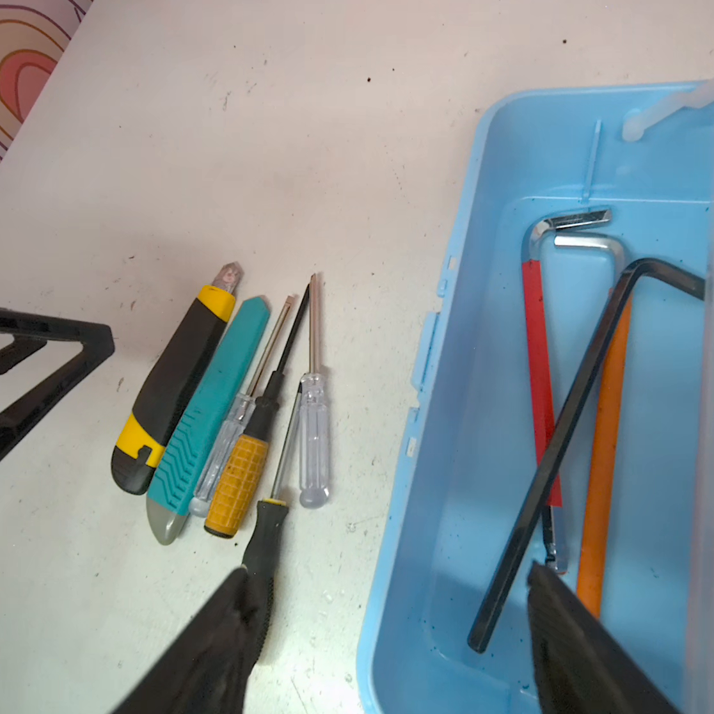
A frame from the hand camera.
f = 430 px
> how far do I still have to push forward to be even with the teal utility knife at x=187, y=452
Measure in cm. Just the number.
15.9
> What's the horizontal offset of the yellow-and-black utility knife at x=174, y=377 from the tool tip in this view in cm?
left: 14.1
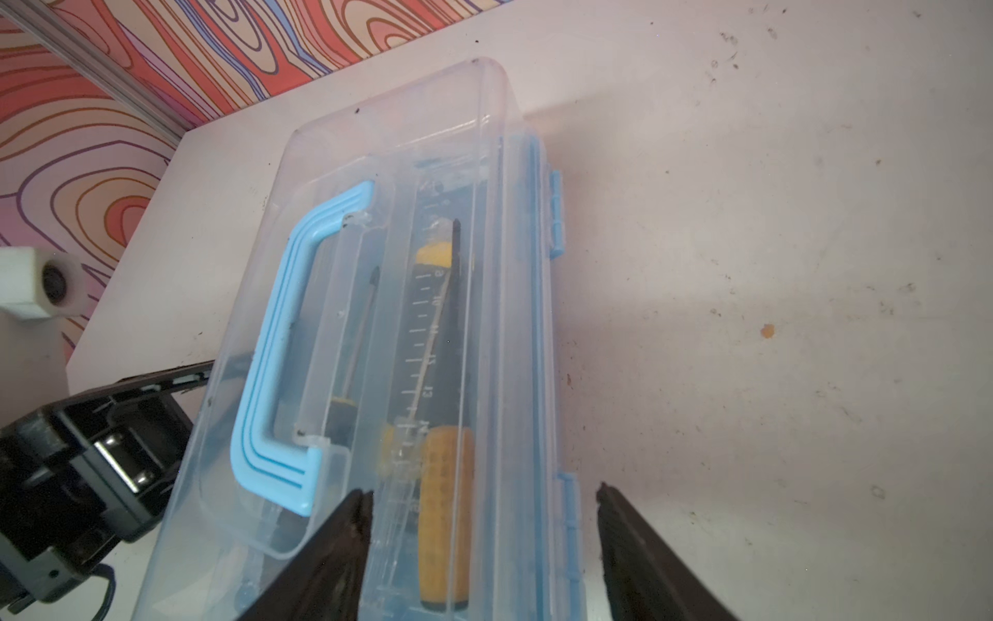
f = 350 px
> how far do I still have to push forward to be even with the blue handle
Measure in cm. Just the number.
4.1
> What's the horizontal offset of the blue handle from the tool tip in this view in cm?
left: 8.2
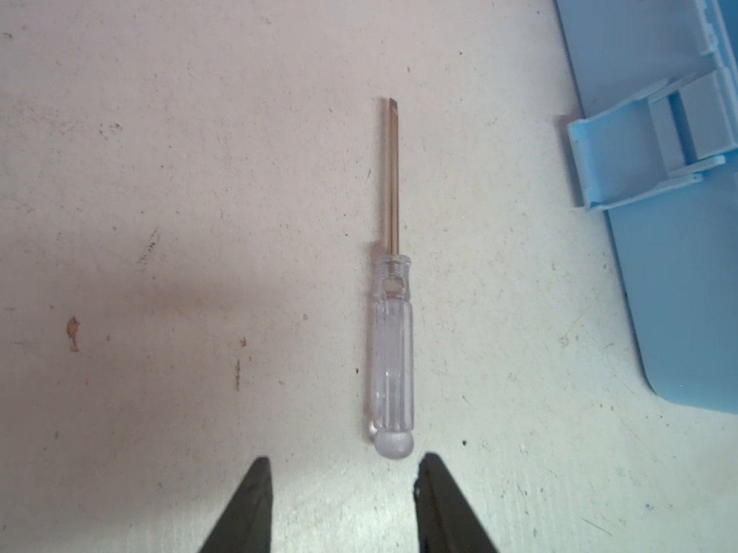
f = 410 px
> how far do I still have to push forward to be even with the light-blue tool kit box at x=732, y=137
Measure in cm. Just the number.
10.7
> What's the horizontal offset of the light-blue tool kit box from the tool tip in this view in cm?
right: 16.3
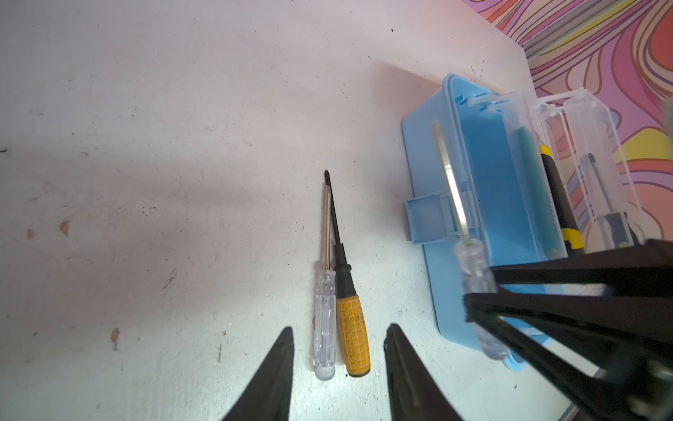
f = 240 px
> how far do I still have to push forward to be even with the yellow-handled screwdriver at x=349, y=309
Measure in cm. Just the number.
7.4
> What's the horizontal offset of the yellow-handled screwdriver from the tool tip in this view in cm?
right: 1.0
